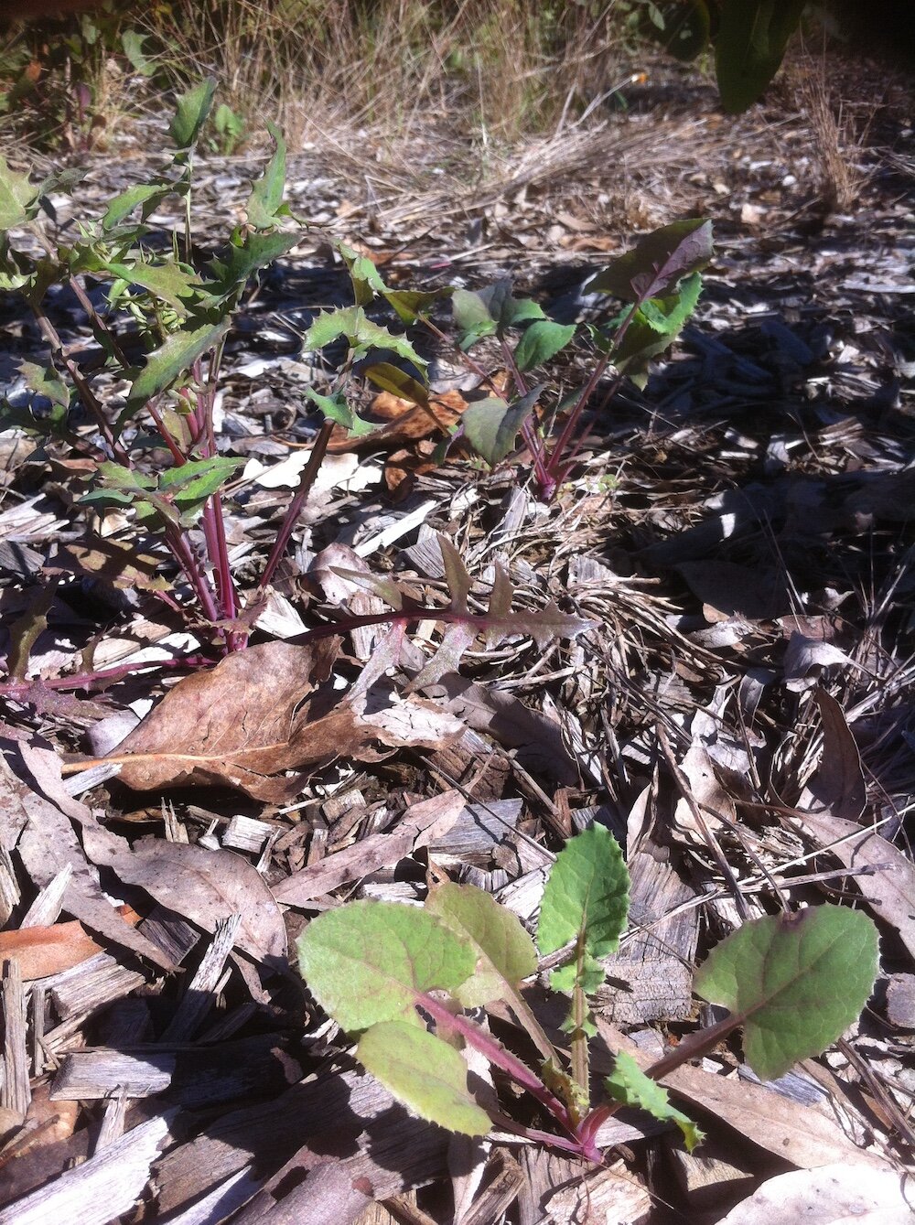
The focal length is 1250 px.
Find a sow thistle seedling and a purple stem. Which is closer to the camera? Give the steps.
Sow thistle seedling: pixel (499, 958), depth: about 28.1 cm
Purple stem: pixel (299, 503), depth: about 38.2 cm
Depths: 28.1 < 38.2
Answer: sow thistle seedling
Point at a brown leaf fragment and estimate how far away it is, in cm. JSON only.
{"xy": [266, 726], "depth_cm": 35.4}
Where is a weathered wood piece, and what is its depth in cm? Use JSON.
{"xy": [203, 983], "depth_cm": 30.5}
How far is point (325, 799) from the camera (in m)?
0.35
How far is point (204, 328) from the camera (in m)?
0.30
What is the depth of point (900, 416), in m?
0.50
